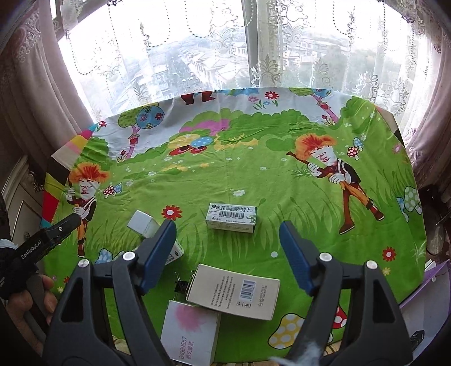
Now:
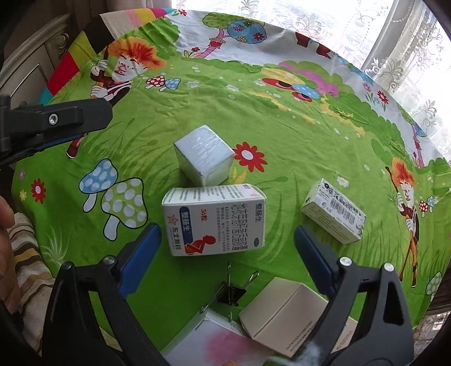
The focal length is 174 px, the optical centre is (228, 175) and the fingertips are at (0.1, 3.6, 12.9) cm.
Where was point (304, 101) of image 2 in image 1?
[200, 152]
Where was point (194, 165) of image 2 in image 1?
[138, 231]
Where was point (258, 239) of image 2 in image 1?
[176, 251]
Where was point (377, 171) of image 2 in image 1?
[276, 163]
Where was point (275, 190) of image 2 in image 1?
[190, 223]
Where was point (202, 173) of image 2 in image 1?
[142, 234]
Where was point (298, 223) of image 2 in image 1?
[211, 235]
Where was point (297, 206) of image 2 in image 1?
[207, 226]
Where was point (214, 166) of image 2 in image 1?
[146, 228]
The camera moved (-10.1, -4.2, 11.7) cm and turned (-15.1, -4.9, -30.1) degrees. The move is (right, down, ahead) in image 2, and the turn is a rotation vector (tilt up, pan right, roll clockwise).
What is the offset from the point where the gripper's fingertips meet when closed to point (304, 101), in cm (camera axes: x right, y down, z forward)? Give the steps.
In image 1: (200, 152)
Lens distortion: too large to triangulate
Estimated depth: about 25.7 cm
Right of the camera: about 13.0 cm
Down from the camera: about -12.5 cm
From the fingertips = (right, down, depth) - fingertips = (13.0, -12.5, 25.7) - (0.1, 3.6, 12.9) = (12.9, -16.1, 12.8) cm
Between the fingers? no
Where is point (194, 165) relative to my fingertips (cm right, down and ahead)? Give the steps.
In image 1: (138, 231)
Lens distortion: too large to triangulate
Estimated depth: about 12.9 cm
Right of the camera = (x - centre x) * depth / focal length = (194 - 228) * 12.9 / 174 = -2.5 cm
Down from the camera = (y - centre y) * depth / focal length = (165 - 175) * 12.9 / 174 = -0.7 cm
From the fingertips = (right, down, depth) - fingertips = (-2.5, -0.7, 12.9) - (0.1, 3.6, 12.9) = (-2.6, -4.3, 0.0) cm
Between the fingers? no
